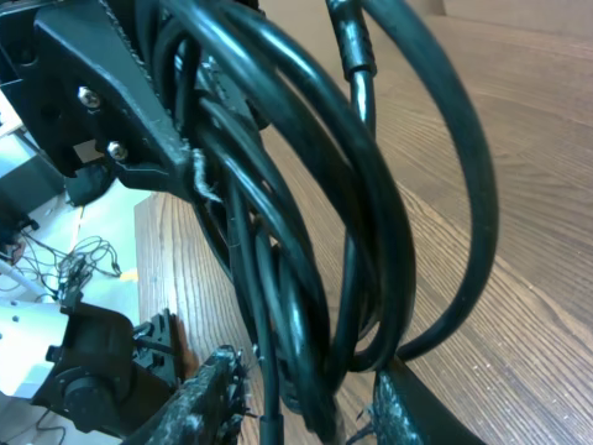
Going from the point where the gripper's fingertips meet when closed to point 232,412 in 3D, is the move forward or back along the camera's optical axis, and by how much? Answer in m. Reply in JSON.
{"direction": "back", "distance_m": 0.020}

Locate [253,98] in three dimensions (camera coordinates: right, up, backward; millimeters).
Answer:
(-7, 22, -70)

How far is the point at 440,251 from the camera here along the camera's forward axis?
44.6cm

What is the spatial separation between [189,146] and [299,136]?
40 mm

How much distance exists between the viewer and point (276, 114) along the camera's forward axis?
70mm

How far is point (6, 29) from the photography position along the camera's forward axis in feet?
0.421

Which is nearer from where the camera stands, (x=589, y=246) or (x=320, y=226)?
(x=589, y=246)

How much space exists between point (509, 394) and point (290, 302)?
312 millimetres

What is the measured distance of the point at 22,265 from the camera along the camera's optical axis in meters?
3.022

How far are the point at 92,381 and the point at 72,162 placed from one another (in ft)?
0.802

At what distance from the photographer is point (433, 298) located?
0.410 metres

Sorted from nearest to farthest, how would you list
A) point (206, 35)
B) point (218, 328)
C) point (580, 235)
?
point (206, 35) < point (580, 235) < point (218, 328)

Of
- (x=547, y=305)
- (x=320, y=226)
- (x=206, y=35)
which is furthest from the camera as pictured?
(x=320, y=226)

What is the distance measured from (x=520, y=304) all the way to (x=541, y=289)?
0.025 m

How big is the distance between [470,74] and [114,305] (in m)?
2.140

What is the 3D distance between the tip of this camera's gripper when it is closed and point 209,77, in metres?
0.076

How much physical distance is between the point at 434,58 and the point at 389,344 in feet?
0.194

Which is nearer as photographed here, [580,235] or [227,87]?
[227,87]

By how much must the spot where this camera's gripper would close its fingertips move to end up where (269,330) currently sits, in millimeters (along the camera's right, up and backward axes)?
(-11, 8, -4)

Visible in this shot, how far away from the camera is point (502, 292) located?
379 millimetres

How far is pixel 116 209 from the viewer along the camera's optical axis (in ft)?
10.136

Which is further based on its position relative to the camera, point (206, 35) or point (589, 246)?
point (589, 246)

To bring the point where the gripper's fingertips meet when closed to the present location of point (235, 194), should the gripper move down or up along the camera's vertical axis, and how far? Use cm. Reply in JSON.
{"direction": "up", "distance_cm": 4.1}

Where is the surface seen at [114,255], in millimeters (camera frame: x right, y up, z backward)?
(-1158, -208, -2601)

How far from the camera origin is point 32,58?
13.7 centimetres

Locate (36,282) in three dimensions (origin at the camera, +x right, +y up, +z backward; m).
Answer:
(-1.730, -0.399, -2.733)

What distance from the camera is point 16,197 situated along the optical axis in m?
3.558
